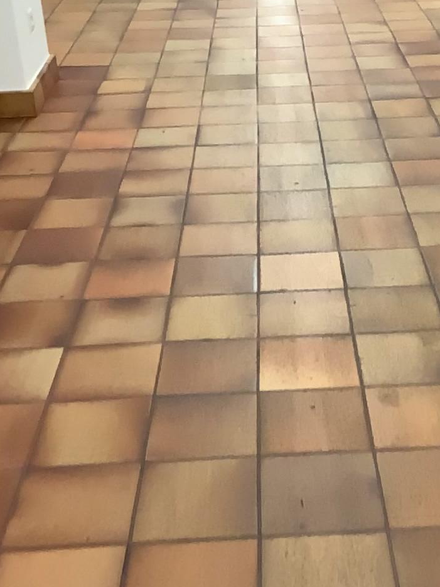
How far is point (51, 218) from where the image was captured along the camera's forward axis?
341cm

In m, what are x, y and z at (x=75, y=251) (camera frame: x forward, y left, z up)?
(3.16, 0.45, 0.13)

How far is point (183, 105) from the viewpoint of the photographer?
439cm

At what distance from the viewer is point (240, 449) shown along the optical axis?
2.20 m

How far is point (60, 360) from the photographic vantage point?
2586mm

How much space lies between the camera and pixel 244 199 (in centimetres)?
344

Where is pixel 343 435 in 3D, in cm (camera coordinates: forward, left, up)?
(222, -27, -32)

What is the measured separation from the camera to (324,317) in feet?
8.81

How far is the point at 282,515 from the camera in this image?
199 centimetres

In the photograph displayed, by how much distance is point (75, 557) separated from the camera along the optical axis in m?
1.92

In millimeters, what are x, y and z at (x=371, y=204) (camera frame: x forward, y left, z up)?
(3339, -509, 300)

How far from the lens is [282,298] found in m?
2.80
